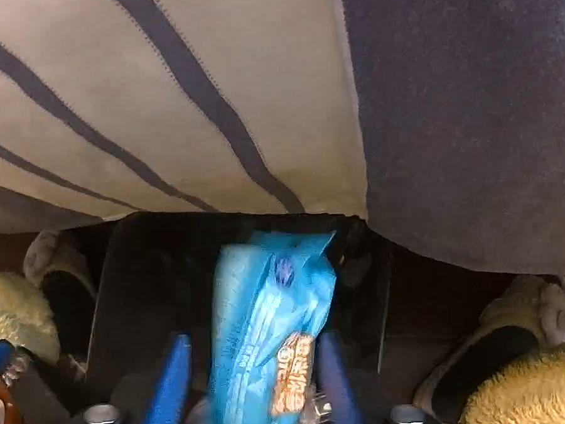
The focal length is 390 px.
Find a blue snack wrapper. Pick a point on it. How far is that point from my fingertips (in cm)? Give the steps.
Where the fingertips would meet: at (252, 355), depth ≈ 12.9 cm
Blue snack wrapper: at (274, 293), depth ≈ 13.0 cm
Ahead = object depth − fingertip depth = 13.0 − 12.9 = 0.1 cm
Right of the fingertips ≈ 0.7 cm
Down from the fingertips ≈ -2.2 cm
Total distance = √(ahead² + right² + down²) = √(0.1² + 0.7² + (-2.2)²) = 2.3 cm
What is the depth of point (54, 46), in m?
0.084
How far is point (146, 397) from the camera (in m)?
0.086
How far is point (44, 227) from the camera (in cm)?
29.6
